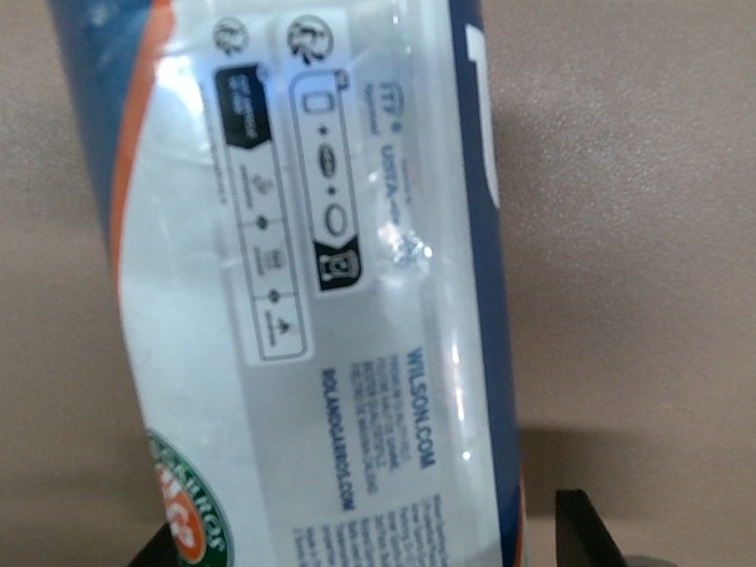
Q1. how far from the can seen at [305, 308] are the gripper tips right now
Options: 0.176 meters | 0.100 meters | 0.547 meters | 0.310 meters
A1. 0.100 meters

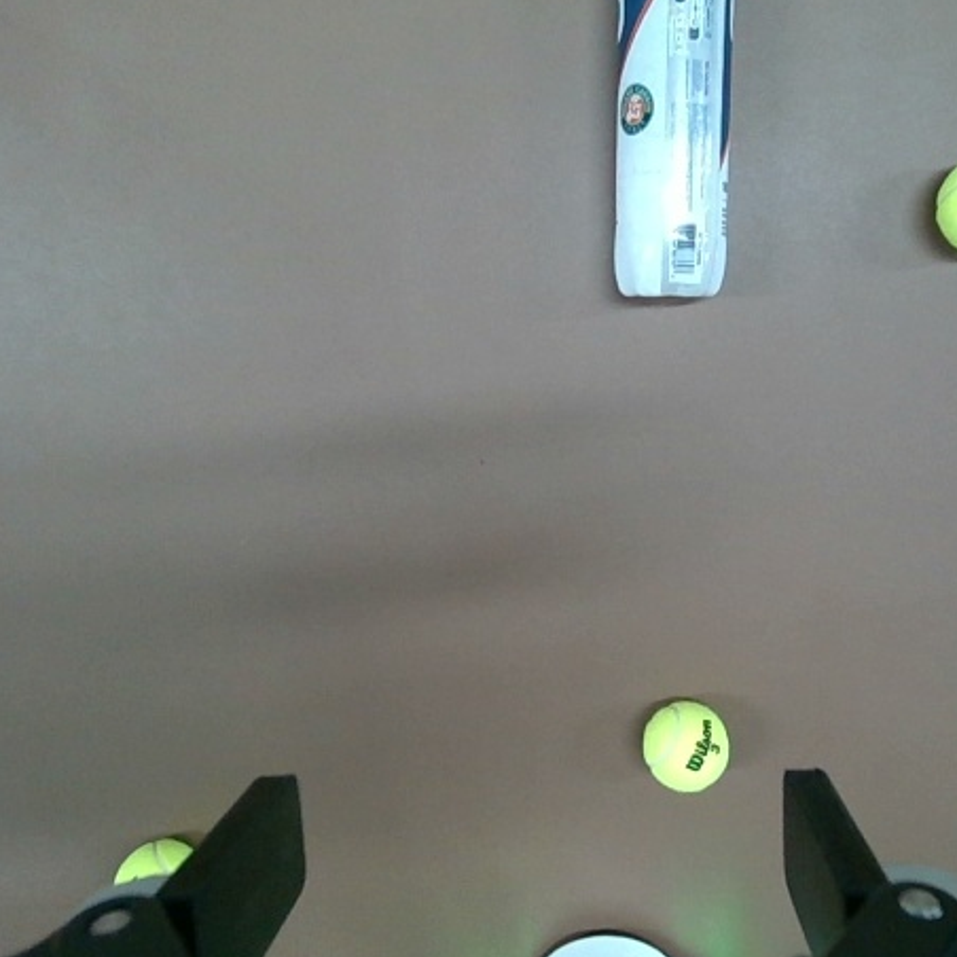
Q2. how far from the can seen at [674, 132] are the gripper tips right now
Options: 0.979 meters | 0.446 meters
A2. 0.446 meters

